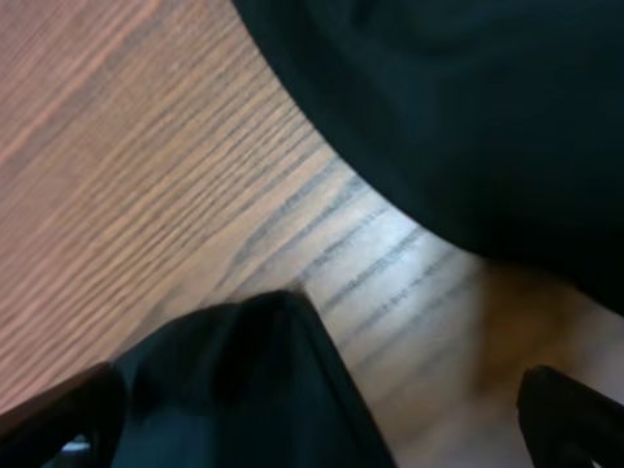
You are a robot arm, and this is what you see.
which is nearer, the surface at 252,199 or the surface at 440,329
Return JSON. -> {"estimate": "surface at 440,329"}
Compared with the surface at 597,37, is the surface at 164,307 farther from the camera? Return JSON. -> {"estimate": true}
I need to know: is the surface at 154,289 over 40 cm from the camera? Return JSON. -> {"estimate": false}
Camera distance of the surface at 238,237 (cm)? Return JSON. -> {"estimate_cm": 13.9}
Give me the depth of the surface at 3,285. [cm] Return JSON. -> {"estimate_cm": 17.4}
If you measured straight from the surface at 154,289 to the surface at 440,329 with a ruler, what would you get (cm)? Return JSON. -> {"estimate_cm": 9.7}
